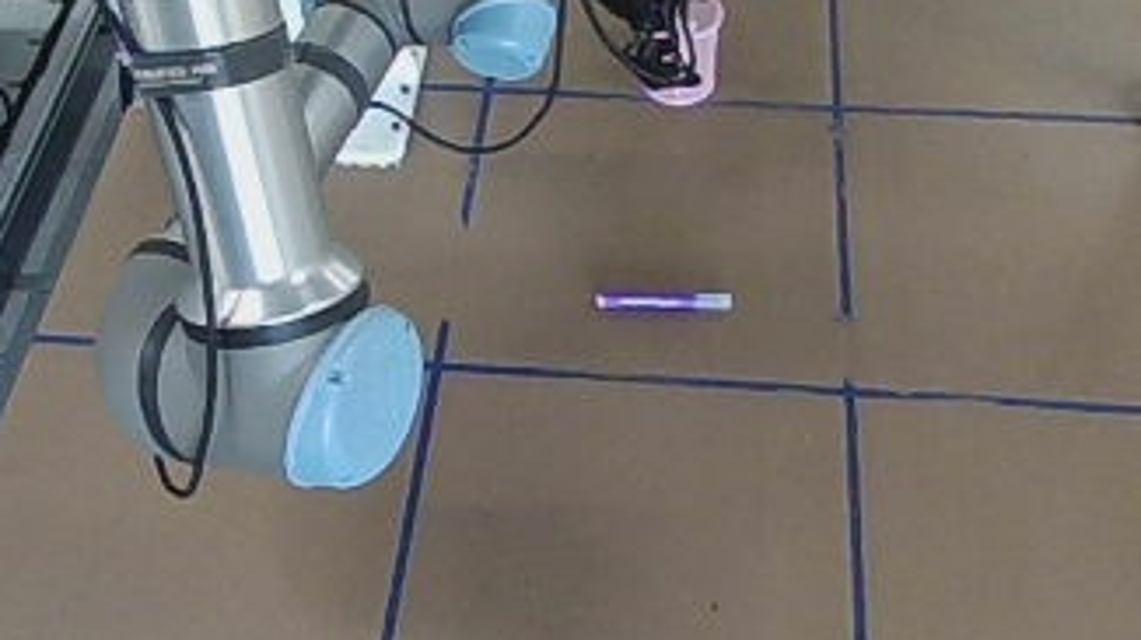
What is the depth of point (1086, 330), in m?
1.283
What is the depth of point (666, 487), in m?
1.177
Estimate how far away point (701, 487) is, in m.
1.176
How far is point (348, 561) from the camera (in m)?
1.134
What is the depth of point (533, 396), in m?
1.231
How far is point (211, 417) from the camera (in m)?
0.797
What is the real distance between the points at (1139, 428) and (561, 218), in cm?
61.1
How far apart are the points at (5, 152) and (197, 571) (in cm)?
165.9
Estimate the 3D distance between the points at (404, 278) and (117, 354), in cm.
51.0
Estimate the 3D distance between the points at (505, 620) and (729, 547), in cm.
20.7
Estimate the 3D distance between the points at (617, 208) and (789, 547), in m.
0.436
